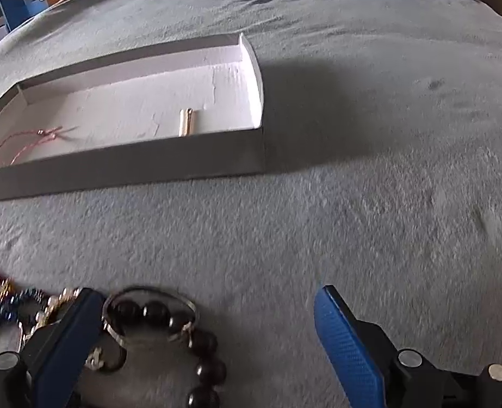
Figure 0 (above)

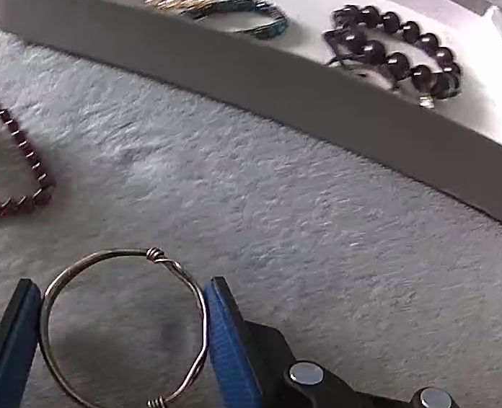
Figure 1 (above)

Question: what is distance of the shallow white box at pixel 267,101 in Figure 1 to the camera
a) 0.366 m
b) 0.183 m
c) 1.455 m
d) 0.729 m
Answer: b

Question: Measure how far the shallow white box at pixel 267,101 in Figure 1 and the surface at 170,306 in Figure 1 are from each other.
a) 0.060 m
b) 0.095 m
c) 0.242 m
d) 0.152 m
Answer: b

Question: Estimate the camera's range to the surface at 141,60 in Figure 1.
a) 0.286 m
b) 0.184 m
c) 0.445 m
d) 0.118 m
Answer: b

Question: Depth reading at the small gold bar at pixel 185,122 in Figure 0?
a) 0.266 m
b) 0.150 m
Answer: a

